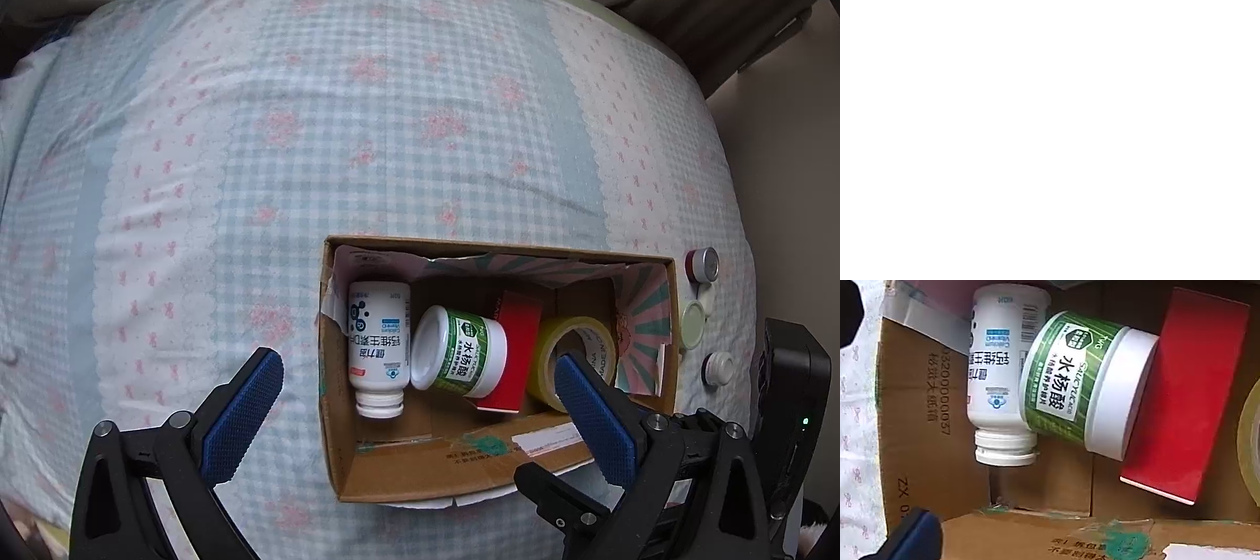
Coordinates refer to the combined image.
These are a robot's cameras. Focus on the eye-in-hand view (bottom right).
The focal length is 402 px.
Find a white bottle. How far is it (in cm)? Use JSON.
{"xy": [1001, 378], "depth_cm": 21.7}
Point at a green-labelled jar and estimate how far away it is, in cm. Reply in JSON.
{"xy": [1086, 383], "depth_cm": 18.0}
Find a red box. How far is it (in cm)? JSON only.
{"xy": [1190, 396], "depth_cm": 19.1}
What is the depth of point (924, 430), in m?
0.21
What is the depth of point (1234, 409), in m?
0.22
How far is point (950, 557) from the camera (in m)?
0.18
